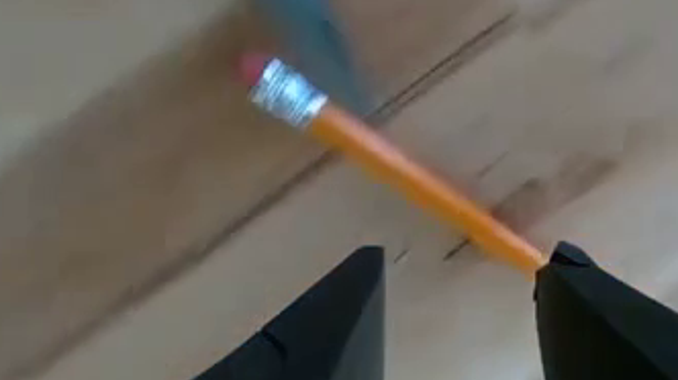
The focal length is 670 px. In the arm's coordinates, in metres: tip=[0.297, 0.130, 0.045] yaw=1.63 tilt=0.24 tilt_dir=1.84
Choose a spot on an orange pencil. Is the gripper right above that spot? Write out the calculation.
Orange pencil: pixel (395, 170)
Spot straight below the gripper: (404, 177)
Gap right in the image: about -0.002 m
Gap up in the image: about 0.002 m
Image right, in the arm's axes = (cos(yaw), sin(yaw)) = (cos(1.63), sin(1.63)) = (-0.059, 0.998)
Image up, in the arm's axes = (-sin(yaw), cos(yaw)) = (-0.998, -0.059)
Move = gap right * image right + gap up * image up = -0.002 * (-0.059, 0.998) + 0.002 * (-0.998, -0.059) = (-0.002, -0.002) m
Goal = tip + move = (0.297, 0.130) + (-0.002, -0.002) = (0.295, 0.128) m
Distance to move = sqrt((-0.002)^2 + (-0.002)^2) = 0.003 m
Lined up (within 0.02 m)? 0.003 < 0.02, so yes
